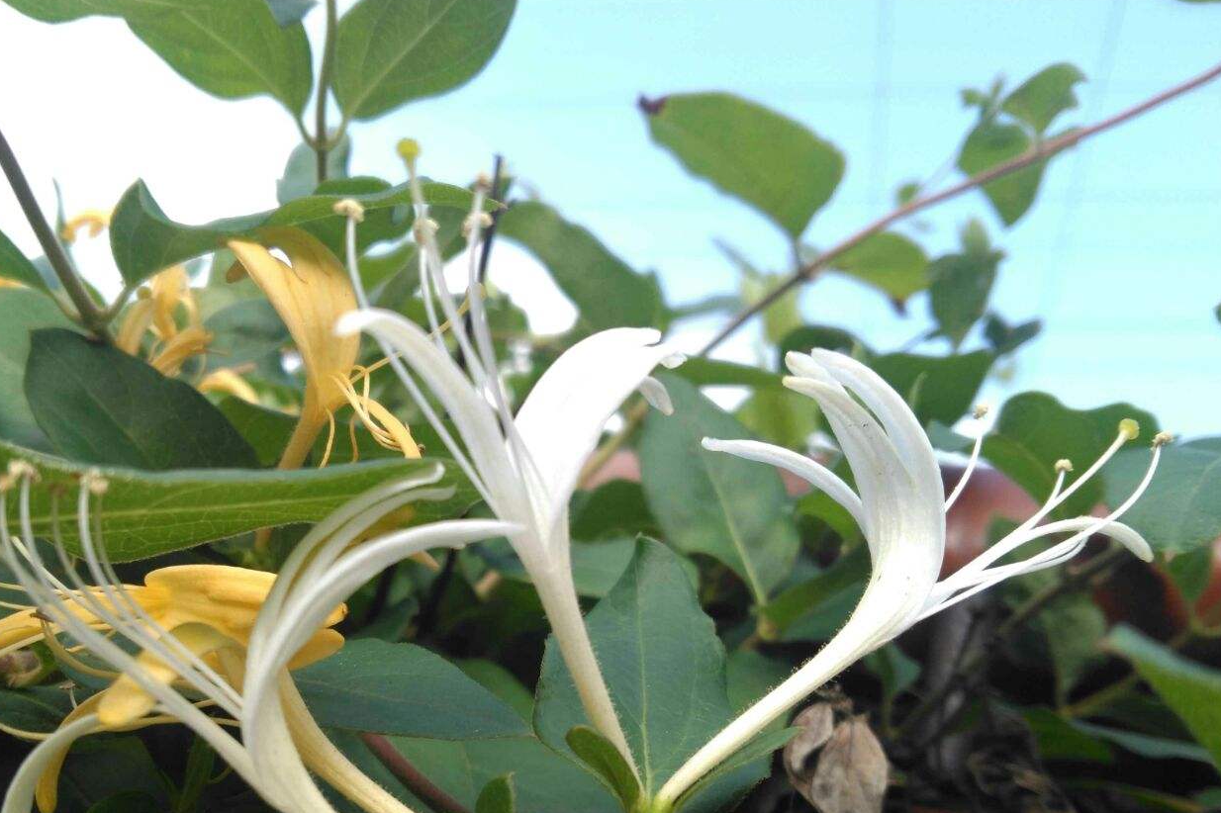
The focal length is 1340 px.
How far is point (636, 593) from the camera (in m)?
0.109
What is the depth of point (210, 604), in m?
0.084
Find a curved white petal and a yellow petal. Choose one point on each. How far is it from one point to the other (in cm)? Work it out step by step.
Curved white petal: at (583, 406), depth ≈ 9.2 cm
Yellow petal: at (306, 302), depth ≈ 10.7 cm
Difference in the image plane ≈ 2.4 cm
Depth difference = 10.7 - 9.2 = 1.5 cm
Straight-line distance = √(difference in the image plane² + depth difference²) = √(2.4² + 1.5²) = 2.8 cm
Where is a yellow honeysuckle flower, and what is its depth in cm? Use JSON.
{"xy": [168, 607], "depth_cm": 8.5}
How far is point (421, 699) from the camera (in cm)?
9.7
